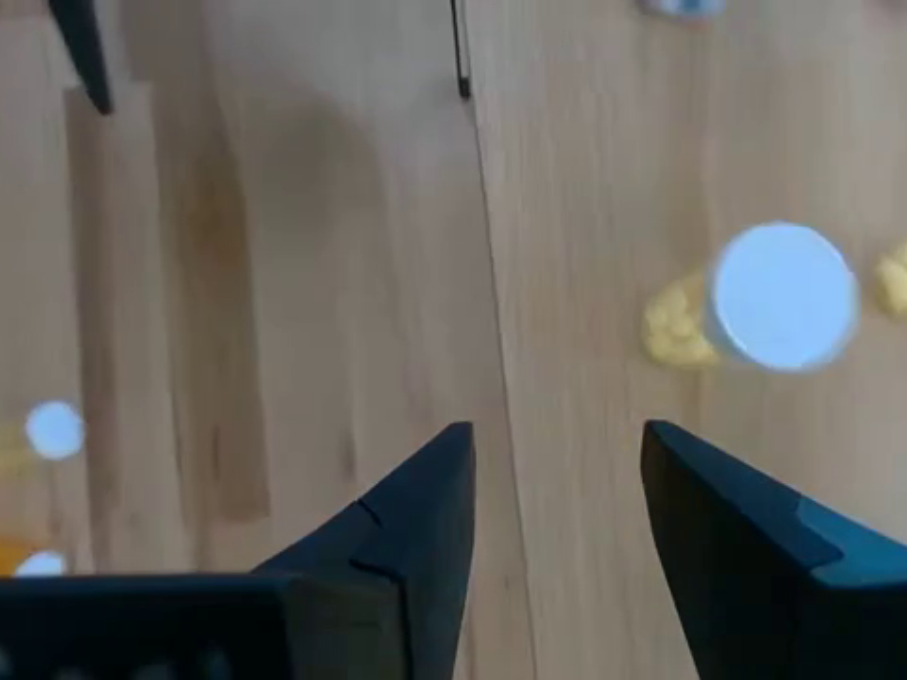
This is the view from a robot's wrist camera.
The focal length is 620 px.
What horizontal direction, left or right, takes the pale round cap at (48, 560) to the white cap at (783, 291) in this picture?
Right
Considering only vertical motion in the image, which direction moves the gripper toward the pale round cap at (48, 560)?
Down
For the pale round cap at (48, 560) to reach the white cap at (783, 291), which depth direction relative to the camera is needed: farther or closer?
Closer
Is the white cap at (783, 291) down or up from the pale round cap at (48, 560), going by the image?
Up
